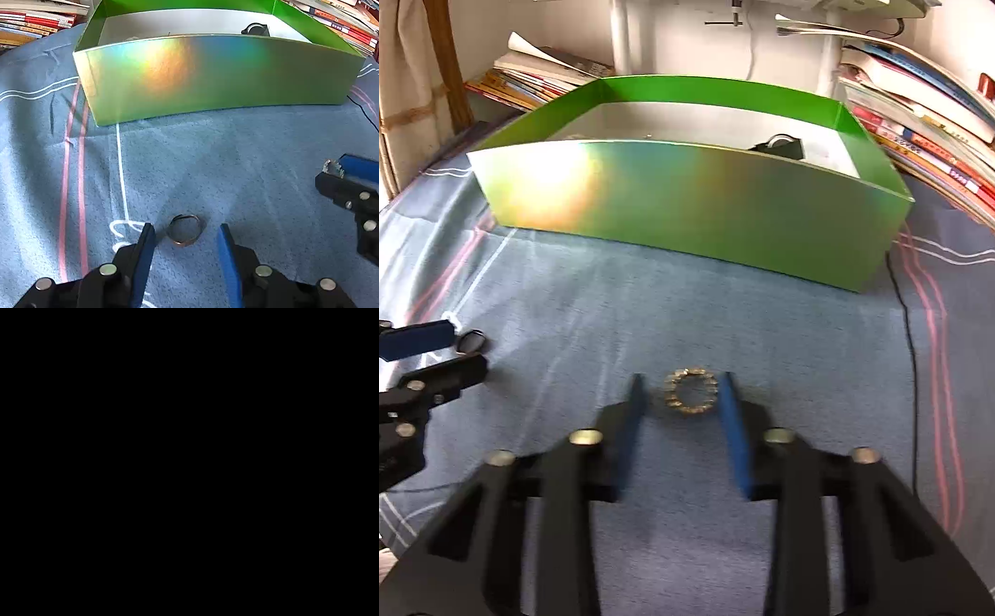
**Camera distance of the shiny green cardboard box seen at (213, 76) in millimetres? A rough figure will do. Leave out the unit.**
161

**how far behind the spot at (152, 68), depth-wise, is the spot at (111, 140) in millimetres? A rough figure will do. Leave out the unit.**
25

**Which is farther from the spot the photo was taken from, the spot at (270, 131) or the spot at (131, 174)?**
spot at (270, 131)

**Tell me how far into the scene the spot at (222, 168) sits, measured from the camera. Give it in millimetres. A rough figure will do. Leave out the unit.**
156

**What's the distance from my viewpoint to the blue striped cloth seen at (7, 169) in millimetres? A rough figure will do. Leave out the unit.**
144

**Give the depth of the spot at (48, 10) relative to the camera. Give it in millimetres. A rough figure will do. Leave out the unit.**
275

